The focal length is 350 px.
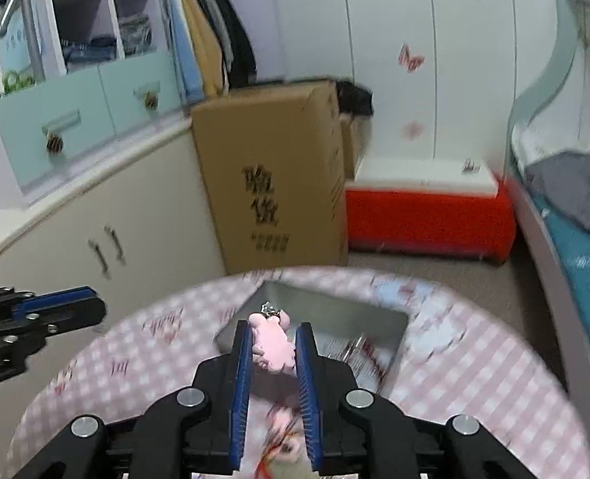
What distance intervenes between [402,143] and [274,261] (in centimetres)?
87.1

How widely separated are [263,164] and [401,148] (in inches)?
32.95

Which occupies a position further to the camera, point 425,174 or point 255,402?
point 425,174

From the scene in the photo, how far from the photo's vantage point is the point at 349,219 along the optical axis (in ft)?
4.939

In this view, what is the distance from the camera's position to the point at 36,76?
66.5 cm

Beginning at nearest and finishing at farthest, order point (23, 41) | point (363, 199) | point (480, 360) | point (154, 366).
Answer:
1. point (480, 360)
2. point (154, 366)
3. point (23, 41)
4. point (363, 199)

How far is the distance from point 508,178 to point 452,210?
39.4cm

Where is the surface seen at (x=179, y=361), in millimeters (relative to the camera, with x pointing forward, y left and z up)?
(337, 121, -129)

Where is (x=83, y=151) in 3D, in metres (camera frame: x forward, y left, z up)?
(0.822, 0.588, 0.251)

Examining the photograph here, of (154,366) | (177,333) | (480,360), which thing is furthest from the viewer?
(177,333)

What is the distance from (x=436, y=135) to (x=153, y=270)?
1.370 metres

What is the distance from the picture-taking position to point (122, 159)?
2.862 ft

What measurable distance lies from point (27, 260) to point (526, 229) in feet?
5.242

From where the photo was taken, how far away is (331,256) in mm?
1254

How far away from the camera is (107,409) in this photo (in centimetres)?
28.4

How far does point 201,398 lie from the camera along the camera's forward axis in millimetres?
71

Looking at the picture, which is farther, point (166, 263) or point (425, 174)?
point (425, 174)

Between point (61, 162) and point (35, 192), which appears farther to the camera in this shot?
point (61, 162)

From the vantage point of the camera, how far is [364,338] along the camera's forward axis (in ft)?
1.050

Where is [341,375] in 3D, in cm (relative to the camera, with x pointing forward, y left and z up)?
(8.8, -1.3, -3.7)

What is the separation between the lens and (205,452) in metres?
0.058

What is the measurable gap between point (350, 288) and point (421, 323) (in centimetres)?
9.9

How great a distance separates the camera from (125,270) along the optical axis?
901 mm
